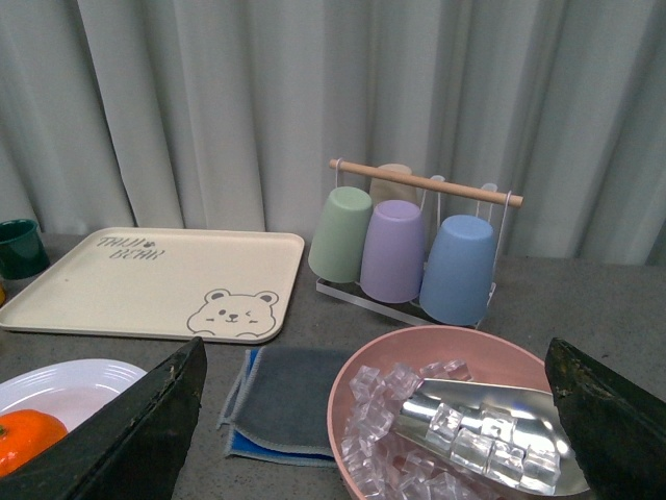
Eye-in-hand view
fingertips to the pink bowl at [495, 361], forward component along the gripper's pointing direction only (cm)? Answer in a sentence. Along the tool axis, the pink bowl at [495, 361] sits beyond the tool tip by 20.3 centimeters.
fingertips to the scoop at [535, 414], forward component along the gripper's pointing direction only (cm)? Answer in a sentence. Along the tool axis, the scoop at [535, 414] sits beyond the tool tip by 12.9 centimeters.
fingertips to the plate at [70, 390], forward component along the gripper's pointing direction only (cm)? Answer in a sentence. Along the tool axis, the plate at [70, 390] sits beyond the tool tip by 21.8 centimeters.
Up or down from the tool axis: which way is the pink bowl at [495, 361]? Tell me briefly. The gripper should go down.
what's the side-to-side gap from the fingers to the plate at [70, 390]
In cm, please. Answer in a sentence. Seen from the wrist camera, the plate at [70, 390] is offset from the fingertips by 27.8 centimeters left.
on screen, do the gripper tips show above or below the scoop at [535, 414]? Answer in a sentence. The gripper tips appear above the scoop at [535, 414] in the image.
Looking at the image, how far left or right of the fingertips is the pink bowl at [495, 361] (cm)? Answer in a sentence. The lateral offset of the pink bowl at [495, 361] from the gripper fingertips is 14.0 centimeters right.
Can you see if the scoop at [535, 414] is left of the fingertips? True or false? false
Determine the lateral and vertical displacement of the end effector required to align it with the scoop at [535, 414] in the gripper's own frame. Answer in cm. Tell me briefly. The gripper should go 14.1 centimeters right and 18.4 centimeters down.
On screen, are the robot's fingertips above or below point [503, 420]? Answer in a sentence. The robot's fingertips appear above point [503, 420] in the 2D image.
